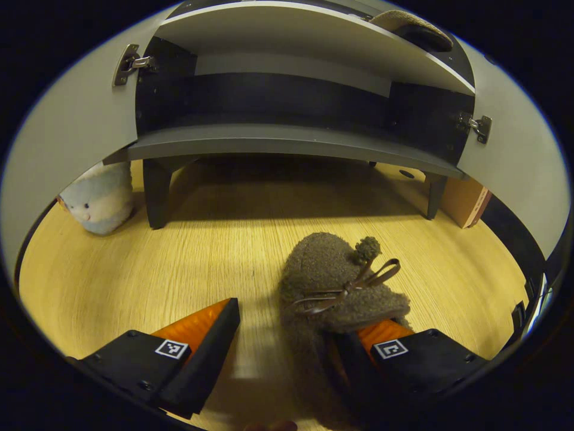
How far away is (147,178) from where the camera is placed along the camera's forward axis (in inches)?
6.75

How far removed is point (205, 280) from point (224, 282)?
19 mm

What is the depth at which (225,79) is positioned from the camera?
0.919 ft

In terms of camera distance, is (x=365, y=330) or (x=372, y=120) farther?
(x=372, y=120)

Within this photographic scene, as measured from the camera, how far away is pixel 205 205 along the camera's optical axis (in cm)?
25.9

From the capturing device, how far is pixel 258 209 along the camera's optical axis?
0.263 meters

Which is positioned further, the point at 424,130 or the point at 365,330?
the point at 424,130

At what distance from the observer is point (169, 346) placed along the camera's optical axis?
0.192ft

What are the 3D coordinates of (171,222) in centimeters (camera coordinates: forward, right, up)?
(22.2, -15.4, -1.0)

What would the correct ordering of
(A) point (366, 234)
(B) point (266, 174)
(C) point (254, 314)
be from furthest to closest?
(B) point (266, 174)
(A) point (366, 234)
(C) point (254, 314)

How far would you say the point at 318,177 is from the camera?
0.362 meters

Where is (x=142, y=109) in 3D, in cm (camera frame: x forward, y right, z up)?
(14.0, -16.8, 14.2)

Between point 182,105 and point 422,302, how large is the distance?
1.745 ft

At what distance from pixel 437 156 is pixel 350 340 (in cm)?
36.9

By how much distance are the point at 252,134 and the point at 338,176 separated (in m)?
0.260

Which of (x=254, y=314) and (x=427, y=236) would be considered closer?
(x=254, y=314)

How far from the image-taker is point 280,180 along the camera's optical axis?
13.22 inches

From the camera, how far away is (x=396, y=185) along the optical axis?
392 mm

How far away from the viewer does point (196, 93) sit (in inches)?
11.25

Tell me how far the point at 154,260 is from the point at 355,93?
51.9 centimetres

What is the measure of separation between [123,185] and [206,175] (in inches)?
6.61

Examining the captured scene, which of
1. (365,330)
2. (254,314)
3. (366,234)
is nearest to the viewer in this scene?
(365,330)

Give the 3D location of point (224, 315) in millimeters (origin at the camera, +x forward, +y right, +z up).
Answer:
(111, -43, -78)
